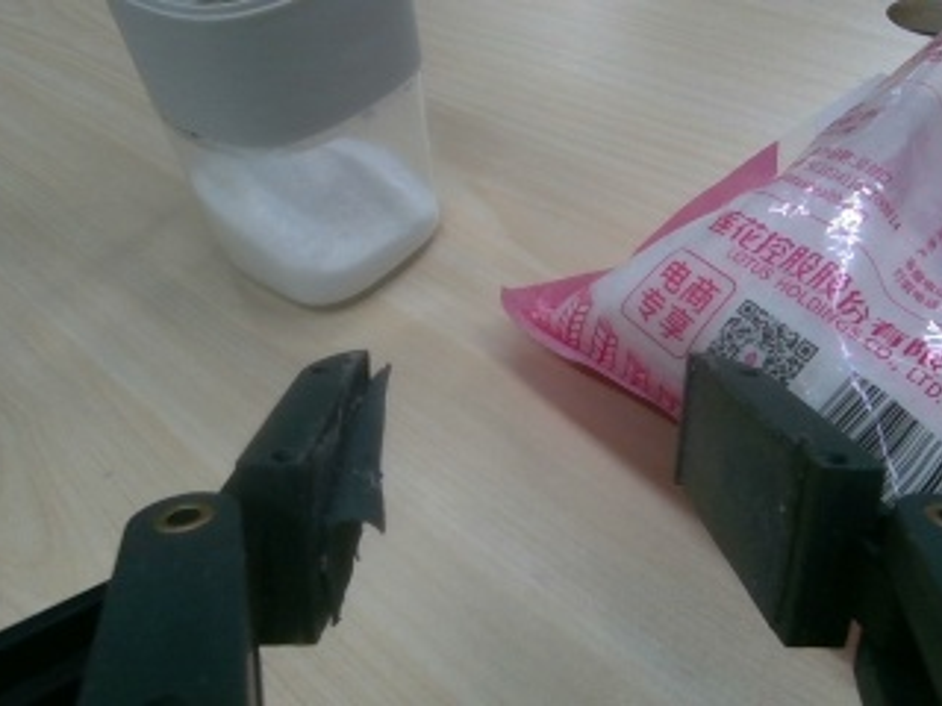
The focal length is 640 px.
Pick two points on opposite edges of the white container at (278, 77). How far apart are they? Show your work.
Actual span ≈ 7.8 cm
Opposite edges: (180, 157), (425, 127)
Span in pixels = √((425 - 180)² + (157 - 127)²) = 247 px
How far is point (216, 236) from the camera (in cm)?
23.5
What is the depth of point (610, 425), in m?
0.189
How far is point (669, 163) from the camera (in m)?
0.268
